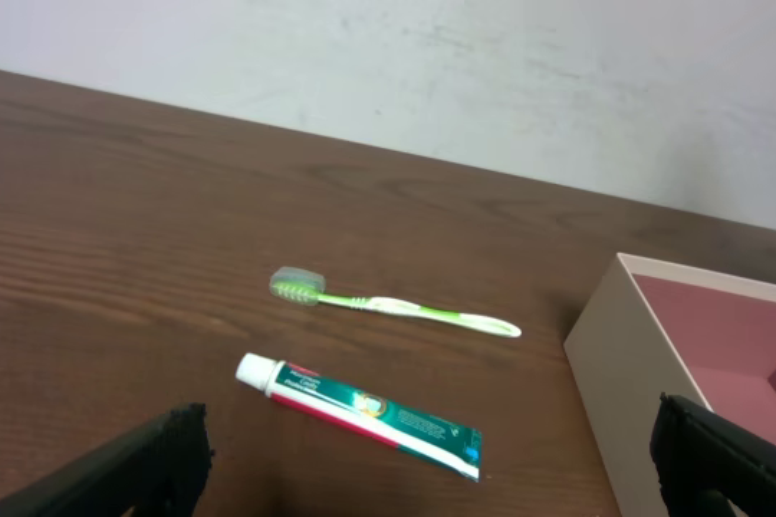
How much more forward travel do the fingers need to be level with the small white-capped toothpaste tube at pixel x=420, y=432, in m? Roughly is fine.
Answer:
around 0.12 meters
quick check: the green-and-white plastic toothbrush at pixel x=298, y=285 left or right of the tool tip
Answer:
left
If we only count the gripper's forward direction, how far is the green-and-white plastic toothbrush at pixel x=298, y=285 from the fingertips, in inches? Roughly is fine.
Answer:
around 9 inches
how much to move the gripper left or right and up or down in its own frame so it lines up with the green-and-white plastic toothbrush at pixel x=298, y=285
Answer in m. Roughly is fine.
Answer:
0.09 meters left, 0.09 meters down
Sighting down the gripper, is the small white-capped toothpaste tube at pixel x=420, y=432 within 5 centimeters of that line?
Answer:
no
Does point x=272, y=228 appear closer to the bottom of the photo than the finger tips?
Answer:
no
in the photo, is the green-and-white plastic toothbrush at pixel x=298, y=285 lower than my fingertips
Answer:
no
